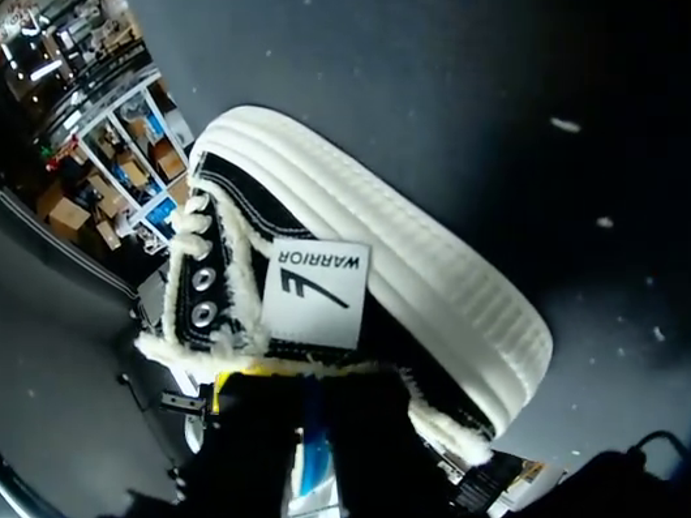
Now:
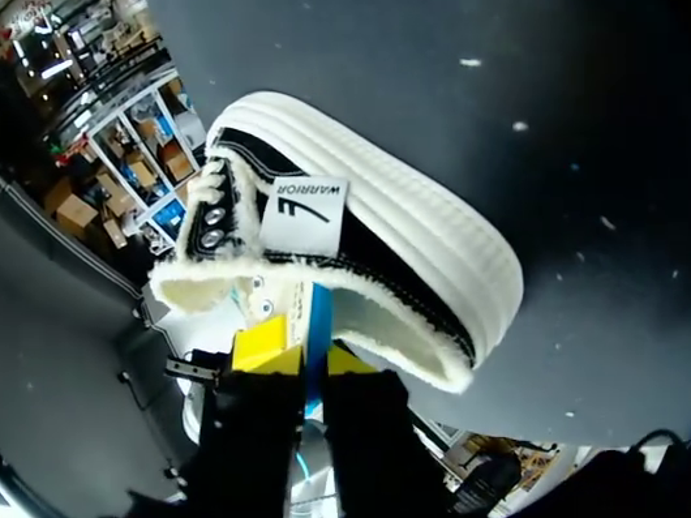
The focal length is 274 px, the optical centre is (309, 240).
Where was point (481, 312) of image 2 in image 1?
[510, 400]
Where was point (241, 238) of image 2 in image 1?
[240, 320]
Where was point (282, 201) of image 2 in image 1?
[286, 275]
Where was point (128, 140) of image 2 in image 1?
[118, 140]
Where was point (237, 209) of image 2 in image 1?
[231, 274]
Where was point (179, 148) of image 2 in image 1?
[170, 146]
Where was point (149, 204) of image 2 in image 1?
[141, 203]
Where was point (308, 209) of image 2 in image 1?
[320, 289]
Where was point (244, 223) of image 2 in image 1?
[241, 298]
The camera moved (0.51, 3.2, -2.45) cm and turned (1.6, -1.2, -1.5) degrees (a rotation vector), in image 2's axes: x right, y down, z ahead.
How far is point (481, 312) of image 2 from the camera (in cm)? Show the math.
Same point in image 1: (510, 400)
Lens distortion: too large to triangulate
Depth ~ 8.4 cm
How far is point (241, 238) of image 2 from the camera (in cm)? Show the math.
Same point in image 1: (240, 320)
Lens distortion: small
Without the rotation = (240, 320) rotated by (-1.6, 1.2, 1.5) degrees = (243, 326)
Parallax in y = 326 - 238 = 88 px
Pixels from centre = 326 - 240 = 86 px
Depth = (focal length * move down - pixels from centre * move ahead) / parallax = (274 * 3.2 - 86 * (-2.45)) / 88 = (876.8 - (-210.7)) / 88 = 1087.5 / 88 = 12.4 cm
